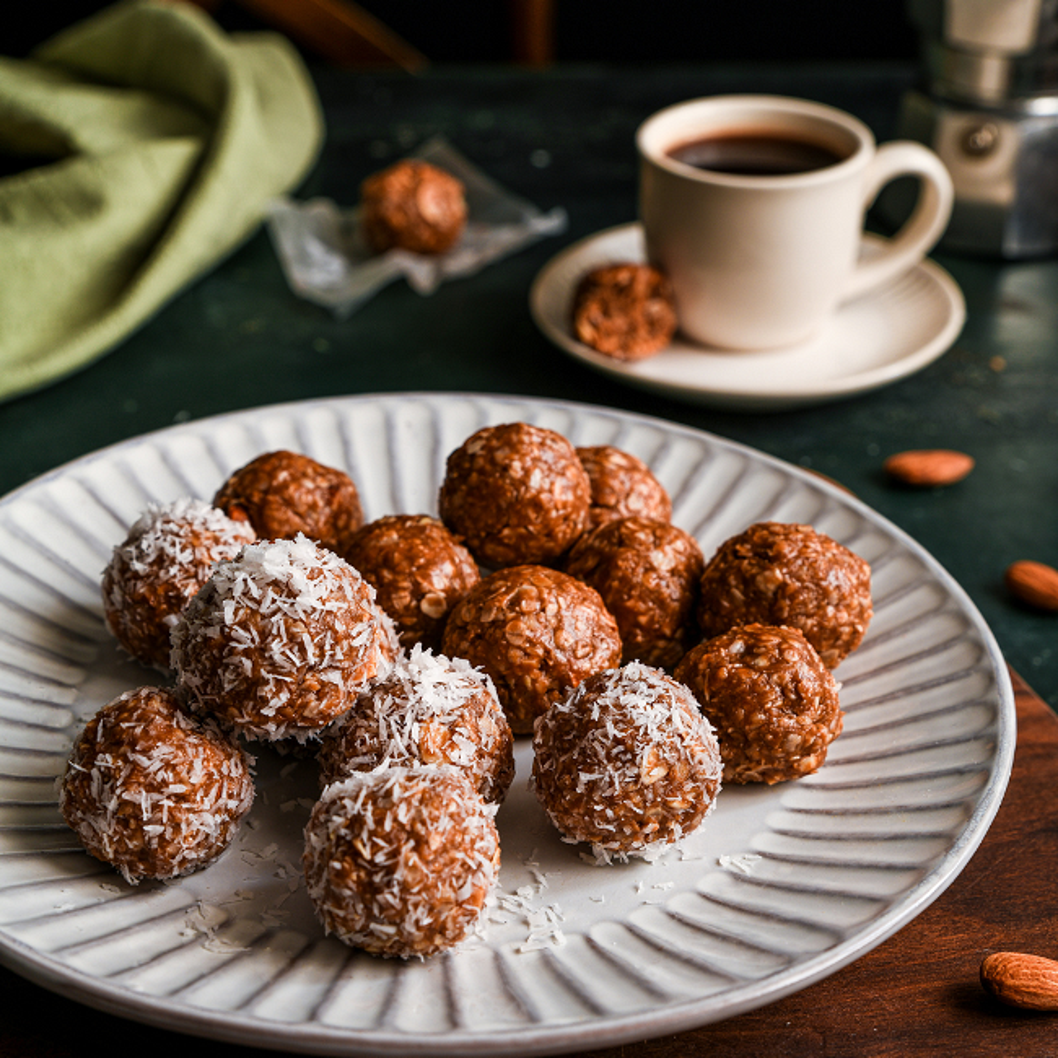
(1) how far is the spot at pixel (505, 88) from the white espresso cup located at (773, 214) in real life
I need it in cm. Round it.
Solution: About 23 cm apart.
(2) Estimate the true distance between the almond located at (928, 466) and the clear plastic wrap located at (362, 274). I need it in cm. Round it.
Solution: It's about 18 cm.
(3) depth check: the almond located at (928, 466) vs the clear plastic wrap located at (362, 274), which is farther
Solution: That's the clear plastic wrap.
